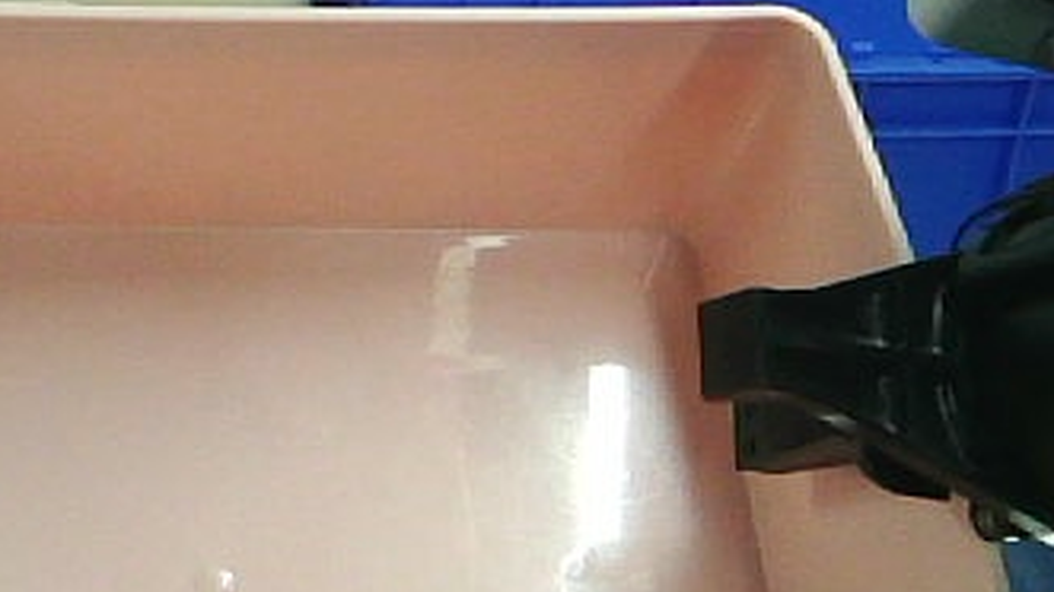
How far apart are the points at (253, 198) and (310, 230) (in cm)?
2.3
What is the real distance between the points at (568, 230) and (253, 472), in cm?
12.4
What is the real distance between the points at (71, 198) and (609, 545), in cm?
18.3
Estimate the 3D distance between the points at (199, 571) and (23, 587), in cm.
4.6
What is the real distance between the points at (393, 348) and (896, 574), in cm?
15.5
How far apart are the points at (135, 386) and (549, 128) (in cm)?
13.9
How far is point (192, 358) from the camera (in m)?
0.454
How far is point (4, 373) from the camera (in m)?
0.447
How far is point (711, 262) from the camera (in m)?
0.476
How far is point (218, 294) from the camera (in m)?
0.467
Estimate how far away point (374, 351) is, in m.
0.459
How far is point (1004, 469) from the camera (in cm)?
31.4
